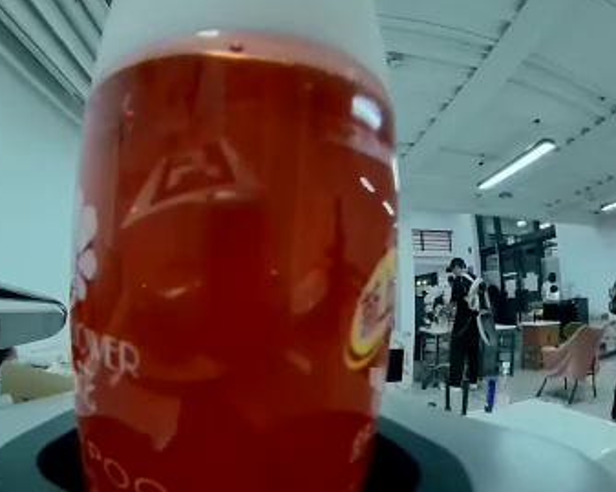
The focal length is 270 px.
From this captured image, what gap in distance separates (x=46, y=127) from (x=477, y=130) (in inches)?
156.65

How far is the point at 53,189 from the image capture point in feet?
5.013

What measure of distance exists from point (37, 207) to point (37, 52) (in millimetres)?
1109

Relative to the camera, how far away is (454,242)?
598.6 centimetres

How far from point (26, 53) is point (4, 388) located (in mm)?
2220

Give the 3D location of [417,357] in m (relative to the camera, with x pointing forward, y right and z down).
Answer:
(4.114, 1.720, 1.660)

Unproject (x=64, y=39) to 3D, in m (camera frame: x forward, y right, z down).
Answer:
(1.048, -1.401, -1.339)

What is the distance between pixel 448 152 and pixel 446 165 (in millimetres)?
367

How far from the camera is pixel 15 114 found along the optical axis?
109.3 centimetres

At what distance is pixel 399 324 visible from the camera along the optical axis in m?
3.863

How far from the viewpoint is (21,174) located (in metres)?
1.206

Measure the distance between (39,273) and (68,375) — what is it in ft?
3.017

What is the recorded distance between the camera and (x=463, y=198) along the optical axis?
4.451m

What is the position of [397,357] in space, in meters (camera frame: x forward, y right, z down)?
(3.367, 1.148, 1.356)

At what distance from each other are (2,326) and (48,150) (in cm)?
232.3

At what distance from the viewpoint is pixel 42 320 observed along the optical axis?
0.436ft

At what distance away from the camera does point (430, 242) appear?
590.6cm

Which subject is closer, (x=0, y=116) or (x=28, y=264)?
(x=0, y=116)

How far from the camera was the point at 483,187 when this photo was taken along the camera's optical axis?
328.7cm
